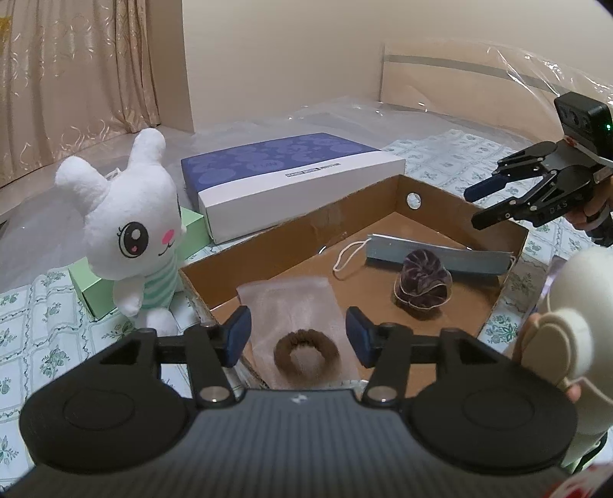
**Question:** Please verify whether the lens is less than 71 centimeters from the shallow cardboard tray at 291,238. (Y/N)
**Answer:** Y

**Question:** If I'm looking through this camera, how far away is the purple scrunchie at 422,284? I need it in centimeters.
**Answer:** I'd say 25.7 centimeters.

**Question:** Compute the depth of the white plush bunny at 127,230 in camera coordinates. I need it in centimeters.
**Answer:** Estimated at 18.9 centimeters.

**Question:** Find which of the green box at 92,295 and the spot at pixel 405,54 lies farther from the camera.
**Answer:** My answer is the spot at pixel 405,54.

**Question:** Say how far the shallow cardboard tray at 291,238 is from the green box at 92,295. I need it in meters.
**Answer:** Close to 0.235 meters.

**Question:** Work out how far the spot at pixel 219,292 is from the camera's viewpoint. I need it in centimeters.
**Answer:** 27.0 centimeters, roughly.

